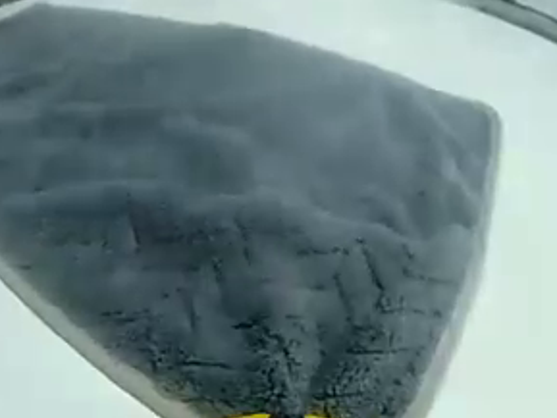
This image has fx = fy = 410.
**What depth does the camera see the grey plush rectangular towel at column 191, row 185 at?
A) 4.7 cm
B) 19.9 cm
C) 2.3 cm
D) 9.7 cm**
B

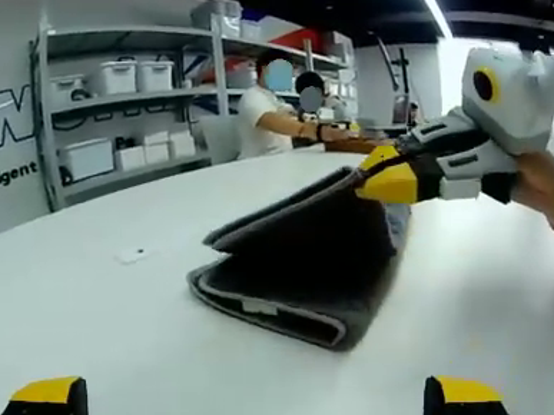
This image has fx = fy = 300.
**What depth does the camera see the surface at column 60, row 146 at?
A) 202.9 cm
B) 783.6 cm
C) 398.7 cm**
A

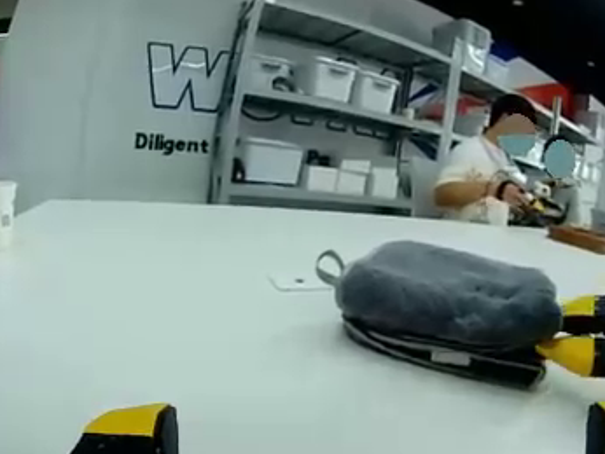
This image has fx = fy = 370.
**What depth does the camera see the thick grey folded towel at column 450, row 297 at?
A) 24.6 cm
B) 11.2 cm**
A

